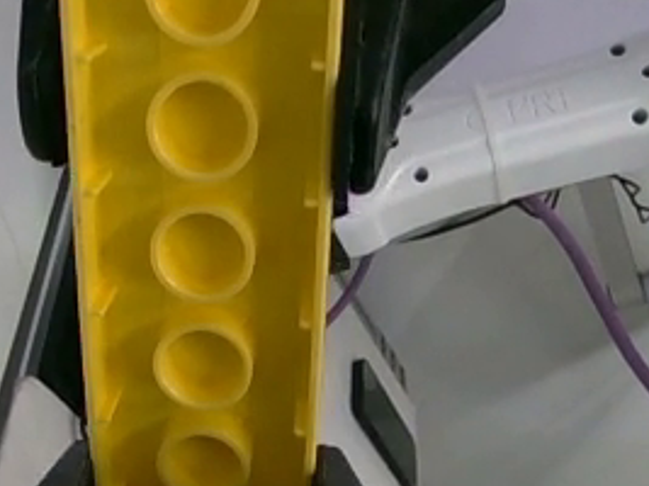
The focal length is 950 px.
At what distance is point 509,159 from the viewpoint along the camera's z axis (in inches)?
18.01

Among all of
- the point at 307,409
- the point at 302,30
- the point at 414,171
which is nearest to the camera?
the point at 302,30

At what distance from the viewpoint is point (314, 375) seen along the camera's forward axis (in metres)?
0.127

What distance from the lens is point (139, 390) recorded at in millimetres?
128

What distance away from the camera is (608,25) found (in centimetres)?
72.0

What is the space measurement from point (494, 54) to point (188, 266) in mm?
662

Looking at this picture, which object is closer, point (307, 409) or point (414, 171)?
point (307, 409)

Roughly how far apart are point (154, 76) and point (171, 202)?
1.5 centimetres

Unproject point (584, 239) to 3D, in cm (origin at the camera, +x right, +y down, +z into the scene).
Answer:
(23.7, -0.1, 90.0)

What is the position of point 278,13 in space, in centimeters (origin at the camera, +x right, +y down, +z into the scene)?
(-0.5, -2.5, 10.8)

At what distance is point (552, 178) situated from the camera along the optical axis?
47.0 cm

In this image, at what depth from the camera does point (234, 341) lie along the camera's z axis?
0.123 m

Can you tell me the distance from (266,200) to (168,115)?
1.5 centimetres

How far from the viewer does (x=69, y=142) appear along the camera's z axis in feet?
0.364

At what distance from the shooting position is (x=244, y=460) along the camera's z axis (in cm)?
12.9

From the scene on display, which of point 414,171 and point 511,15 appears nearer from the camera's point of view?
point 414,171

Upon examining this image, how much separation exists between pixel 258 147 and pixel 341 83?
12 mm

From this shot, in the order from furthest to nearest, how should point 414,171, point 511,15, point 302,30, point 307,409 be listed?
point 511,15 > point 414,171 > point 307,409 > point 302,30

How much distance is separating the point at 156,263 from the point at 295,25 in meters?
0.033

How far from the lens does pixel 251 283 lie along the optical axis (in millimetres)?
123

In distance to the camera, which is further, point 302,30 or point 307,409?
point 307,409

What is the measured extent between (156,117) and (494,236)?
95.8cm

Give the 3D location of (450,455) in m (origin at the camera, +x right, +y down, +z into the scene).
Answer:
(0.173, 0.293, 1.302)
